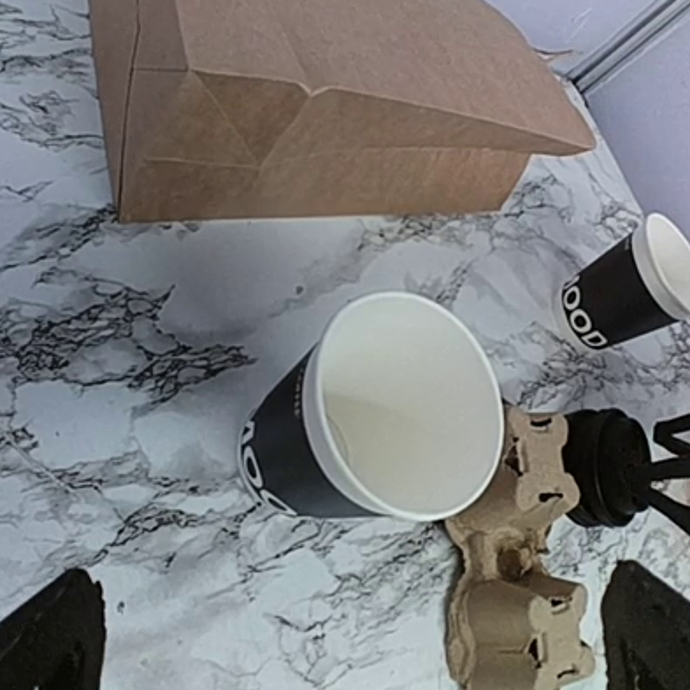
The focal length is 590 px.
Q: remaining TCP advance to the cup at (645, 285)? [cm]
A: I'd say 29.7 cm.
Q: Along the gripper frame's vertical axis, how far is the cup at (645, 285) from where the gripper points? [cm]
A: You'd move 6.7 cm down.
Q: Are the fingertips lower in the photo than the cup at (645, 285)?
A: Yes.
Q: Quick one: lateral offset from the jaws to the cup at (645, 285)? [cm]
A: It's 21.3 cm right.
